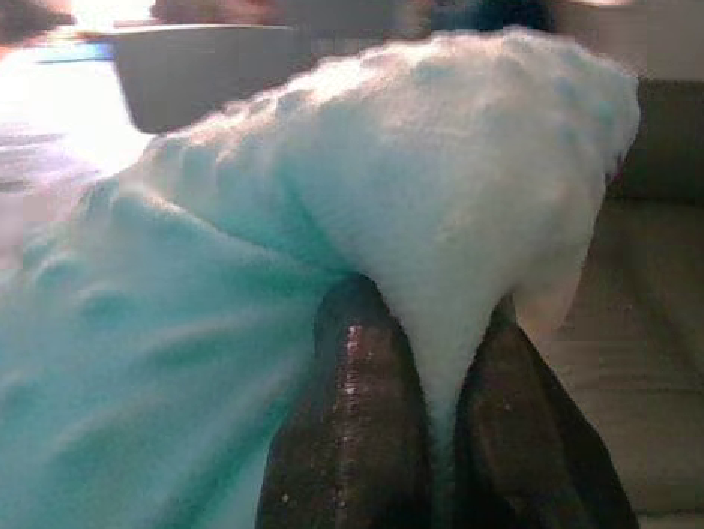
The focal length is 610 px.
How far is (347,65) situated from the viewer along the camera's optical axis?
0.115m

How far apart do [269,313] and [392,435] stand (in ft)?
0.145

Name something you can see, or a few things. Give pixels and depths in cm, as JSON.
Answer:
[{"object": "fabric", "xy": [179, 359], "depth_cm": 9.7}]

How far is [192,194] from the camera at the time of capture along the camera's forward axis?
119 millimetres

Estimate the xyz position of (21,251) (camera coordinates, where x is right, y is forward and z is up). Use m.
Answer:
(-0.068, 0.126, 0.003)

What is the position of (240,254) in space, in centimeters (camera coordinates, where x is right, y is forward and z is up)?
(-1.9, 10.6, 0.2)

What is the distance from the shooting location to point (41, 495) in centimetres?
8.3

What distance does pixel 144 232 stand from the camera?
0.378ft

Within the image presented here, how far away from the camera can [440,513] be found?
0.222 ft

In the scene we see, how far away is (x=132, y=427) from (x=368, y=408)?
0.043 meters

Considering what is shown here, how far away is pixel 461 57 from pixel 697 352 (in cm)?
86.0

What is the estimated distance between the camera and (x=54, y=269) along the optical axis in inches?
4.54

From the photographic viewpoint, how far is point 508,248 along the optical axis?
0.078 m

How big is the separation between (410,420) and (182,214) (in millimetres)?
69

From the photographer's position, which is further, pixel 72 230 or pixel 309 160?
pixel 72 230

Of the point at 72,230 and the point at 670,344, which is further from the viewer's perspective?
the point at 670,344

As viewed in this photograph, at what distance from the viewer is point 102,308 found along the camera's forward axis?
10.5cm
